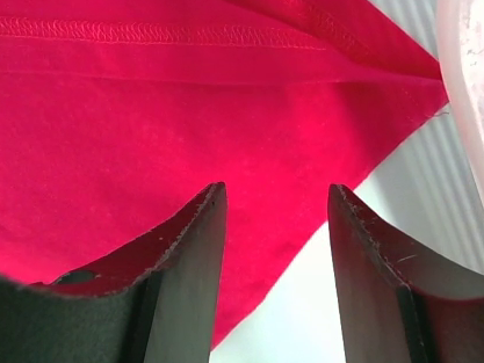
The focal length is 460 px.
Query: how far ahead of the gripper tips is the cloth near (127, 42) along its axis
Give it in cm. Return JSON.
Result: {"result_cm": 5.6}
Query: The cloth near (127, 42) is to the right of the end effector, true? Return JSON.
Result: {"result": false}
